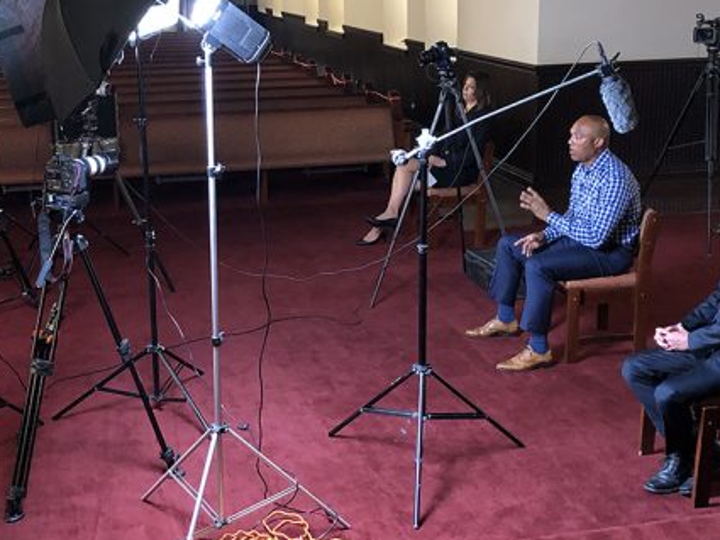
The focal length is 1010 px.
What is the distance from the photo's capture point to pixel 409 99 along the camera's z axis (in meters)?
11.1

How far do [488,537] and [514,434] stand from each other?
2.46 ft

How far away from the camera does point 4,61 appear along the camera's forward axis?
2992 mm

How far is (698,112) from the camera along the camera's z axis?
8.30 metres

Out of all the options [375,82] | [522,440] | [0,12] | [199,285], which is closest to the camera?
[0,12]

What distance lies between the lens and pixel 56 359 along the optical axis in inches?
187

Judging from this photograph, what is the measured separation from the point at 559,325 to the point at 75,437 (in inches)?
99.5

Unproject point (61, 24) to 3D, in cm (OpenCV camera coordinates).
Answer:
(-73, -60, 239)

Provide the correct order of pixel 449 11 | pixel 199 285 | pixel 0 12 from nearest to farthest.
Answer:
pixel 0 12 → pixel 199 285 → pixel 449 11

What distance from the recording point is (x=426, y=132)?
11.5 ft

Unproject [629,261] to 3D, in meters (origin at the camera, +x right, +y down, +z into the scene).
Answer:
(1.25, -0.04, 4.81)

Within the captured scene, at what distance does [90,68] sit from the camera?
2.33m

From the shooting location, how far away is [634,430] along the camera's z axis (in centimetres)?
415

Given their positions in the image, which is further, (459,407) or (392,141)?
(392,141)

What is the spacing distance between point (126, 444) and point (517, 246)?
2.04 metres

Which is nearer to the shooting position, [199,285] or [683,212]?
[199,285]

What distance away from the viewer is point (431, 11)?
35.6 feet

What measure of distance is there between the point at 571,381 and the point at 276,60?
8.49m

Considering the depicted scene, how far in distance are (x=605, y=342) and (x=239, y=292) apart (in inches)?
78.7

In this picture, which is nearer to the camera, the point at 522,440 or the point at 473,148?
the point at 522,440

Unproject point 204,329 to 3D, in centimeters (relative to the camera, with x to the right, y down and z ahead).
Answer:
(-80, 30, 516)

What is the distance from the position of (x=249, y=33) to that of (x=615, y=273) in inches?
96.3

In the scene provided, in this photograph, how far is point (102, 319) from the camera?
5.31 meters
